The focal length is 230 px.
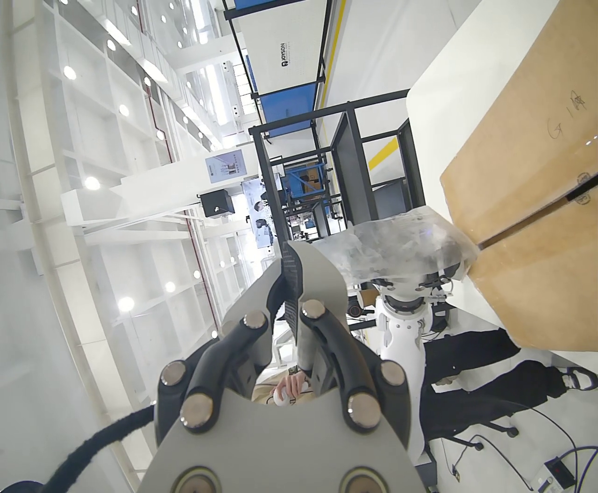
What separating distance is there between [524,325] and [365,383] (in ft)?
0.852

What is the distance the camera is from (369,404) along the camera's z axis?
5.6 cm

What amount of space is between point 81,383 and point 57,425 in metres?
0.427

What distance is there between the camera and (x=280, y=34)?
238.8 centimetres

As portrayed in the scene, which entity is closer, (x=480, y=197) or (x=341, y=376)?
(x=341, y=376)

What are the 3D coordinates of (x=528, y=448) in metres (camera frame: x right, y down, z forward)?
(1.134, 0.970, 0.961)

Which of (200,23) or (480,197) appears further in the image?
(200,23)

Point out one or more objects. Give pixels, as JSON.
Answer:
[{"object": "clear tape strip", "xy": [402, 248]}]

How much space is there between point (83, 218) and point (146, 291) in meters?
1.455

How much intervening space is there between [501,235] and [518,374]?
0.967 meters

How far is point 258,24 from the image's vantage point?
2220 millimetres

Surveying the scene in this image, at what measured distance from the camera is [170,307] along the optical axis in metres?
3.837

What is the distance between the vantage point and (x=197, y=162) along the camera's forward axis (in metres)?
3.397

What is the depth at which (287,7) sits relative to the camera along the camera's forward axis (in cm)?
209.0

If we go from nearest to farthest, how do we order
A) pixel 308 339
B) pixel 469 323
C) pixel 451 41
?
pixel 308 339
pixel 451 41
pixel 469 323

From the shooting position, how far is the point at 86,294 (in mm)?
2454

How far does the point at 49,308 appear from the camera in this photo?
7.483ft

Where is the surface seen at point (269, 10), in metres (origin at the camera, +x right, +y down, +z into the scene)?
(-0.265, -2.415, 2.089)
